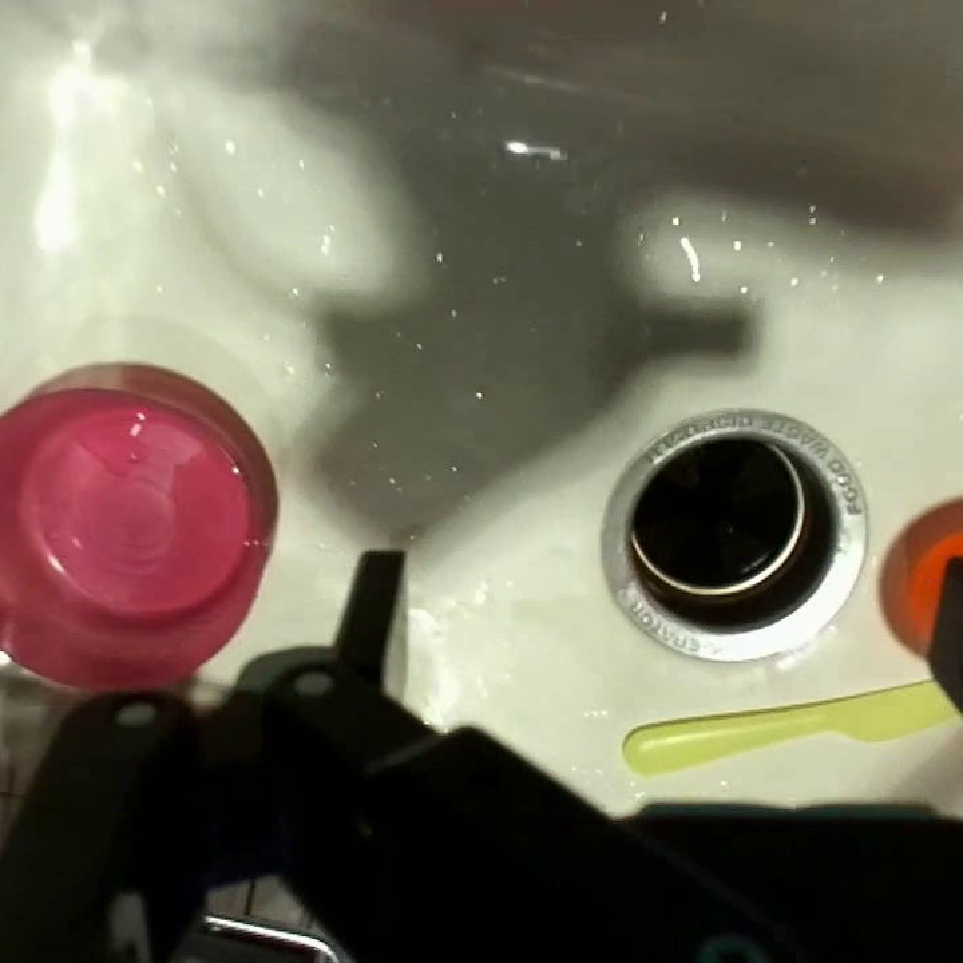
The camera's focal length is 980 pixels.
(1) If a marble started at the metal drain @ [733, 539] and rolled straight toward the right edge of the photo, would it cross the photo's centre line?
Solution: no
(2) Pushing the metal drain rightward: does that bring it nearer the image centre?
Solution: no
